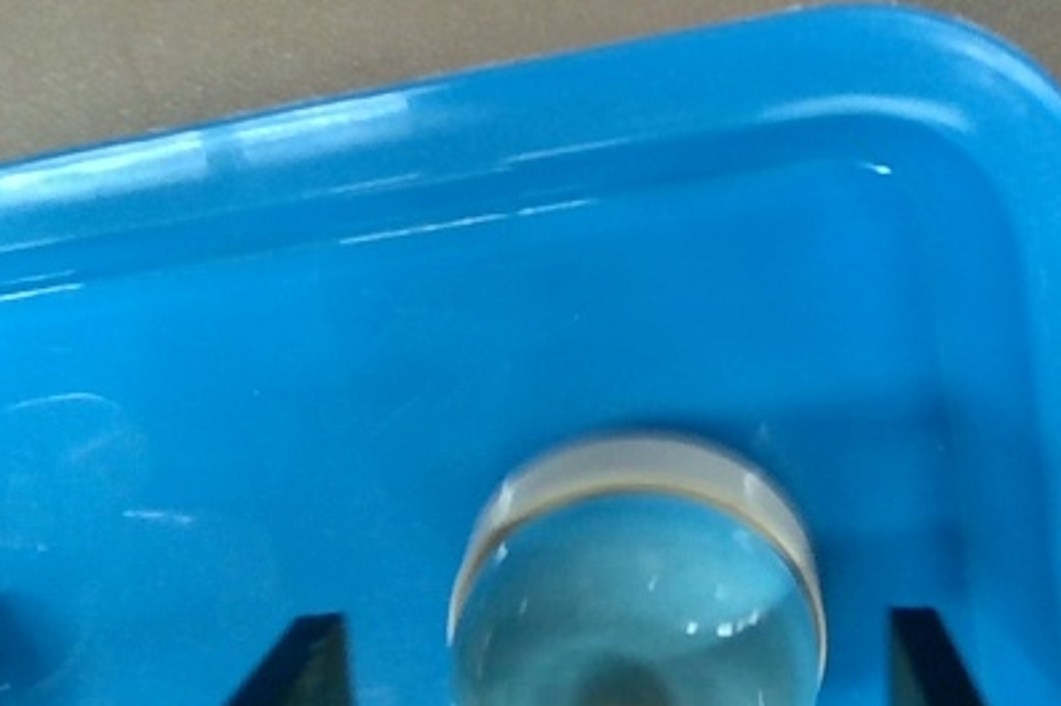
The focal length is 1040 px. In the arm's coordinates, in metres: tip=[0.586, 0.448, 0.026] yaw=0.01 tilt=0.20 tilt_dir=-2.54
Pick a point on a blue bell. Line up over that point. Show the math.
Blue bell: pixel (640, 651)
Going straight down, the gripper lands at: (616, 640)
Gap right in the picture ~ 0.006 m
Gap up in the picture ~ 0.005 m
Picture right, in the arm's axes = (cos(yaw), sin(yaw)) = (cos(0.01), sin(0.01)) = (1.000, 0.010)
Picture up, in the arm's axes = (-sin(yaw), cos(yaw)) = (-0.010, 1.000)
Move = gap right * picture right + gap up * picture up = 0.006 * (1.000, 0.010) + 0.005 * (-0.010, 1.000) = (0.006, 0.005) m
Target = tip + move = (0.586, 0.448) + (0.006, 0.005) = (0.592, 0.453) m
Length of the move = sqrt(0.006**2 + 0.005**2) = 0.008 m
Lined up already (within 0.02 m)? 0.008 < 0.02, so yes
